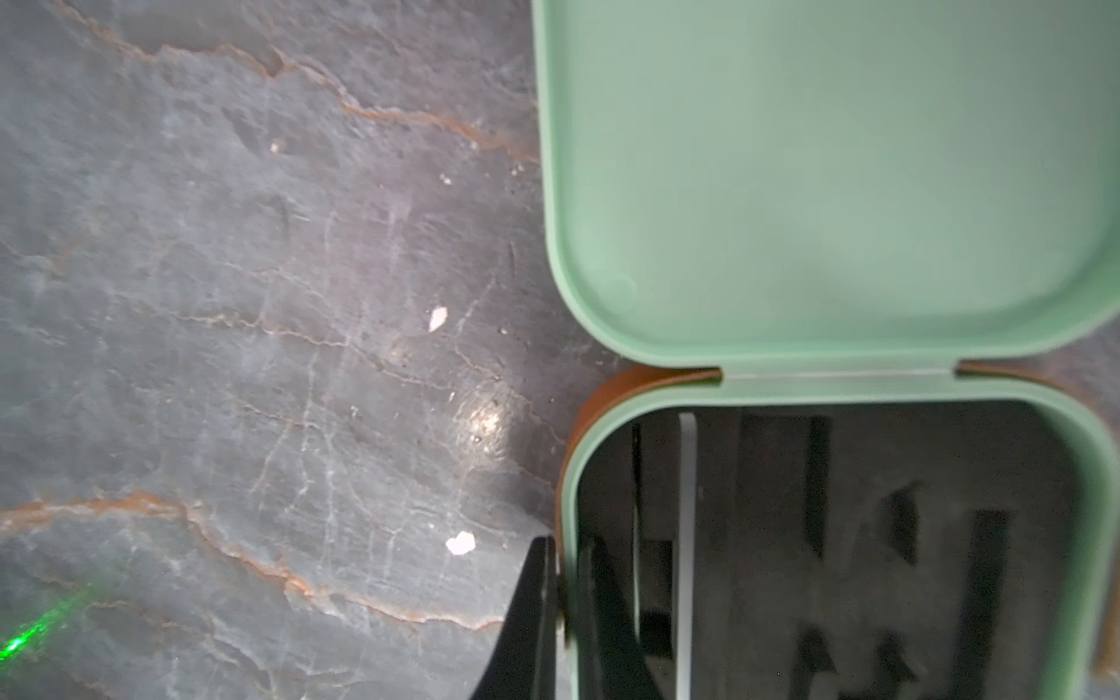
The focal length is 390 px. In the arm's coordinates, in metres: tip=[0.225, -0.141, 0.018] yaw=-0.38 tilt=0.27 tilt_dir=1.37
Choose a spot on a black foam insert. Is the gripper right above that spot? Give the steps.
Black foam insert: at (884, 523)
Where the gripper would land: (564, 561)
Offset right in the image ~ 0.073 m
Offset up in the image ~ 0.012 m
Image right, in the arm's axes = (cos(yaw), sin(yaw)) = (cos(-0.38), sin(-0.38)) = (0.929, -0.371)
Image up, in the arm's axes = (-sin(yaw), cos(yaw)) = (0.371, 0.929)
Move = offset right * image right + offset up * image up = 0.073 * (0.929, -0.371) + 0.012 * (0.371, 0.929) = (0.072, -0.016) m
Goal = tip + move = (0.225, -0.141) + (0.072, -0.016) = (0.297, -0.157) m
Distance to move = sqrt(0.072**2 + (-0.016)**2) = 0.074 m
Lined up (within 0.02 m)? 0.074 >= 0.02, so no
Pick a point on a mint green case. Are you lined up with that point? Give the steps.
Mint green case: at (834, 181)
Where the gripper would land: (564, 561)
Offset right in the image ~ 0.053 m
Offset up in the image ~ 0.081 m
Image right, in the arm's axes = (cos(yaw), sin(yaw)) = (cos(-0.38), sin(-0.38)) = (0.929, -0.371)
Image up, in the arm's axes = (-sin(yaw), cos(yaw)) = (0.371, 0.929)
Move = offset right * image right + offset up * image up = 0.053 * (0.929, -0.371) + 0.081 * (0.371, 0.929) = (0.079, 0.056) m
Goal = tip + move = (0.225, -0.141) + (0.079, 0.056) = (0.304, -0.085) m
Distance to move = sqrt(0.079**2 + 0.056**2) = 0.097 m
Lined up (within 0.02 m)? 0.097 >= 0.02, so no
